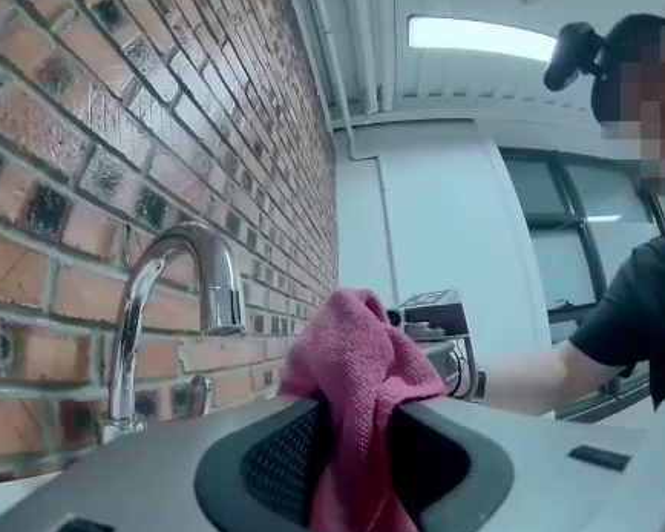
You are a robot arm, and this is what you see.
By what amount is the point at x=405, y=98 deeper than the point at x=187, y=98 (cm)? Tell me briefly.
The point at x=405, y=98 is 152.9 centimeters farther back.
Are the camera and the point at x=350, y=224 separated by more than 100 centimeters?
Yes
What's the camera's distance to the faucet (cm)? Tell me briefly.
It's roughly 11.2 centimeters from the lens.
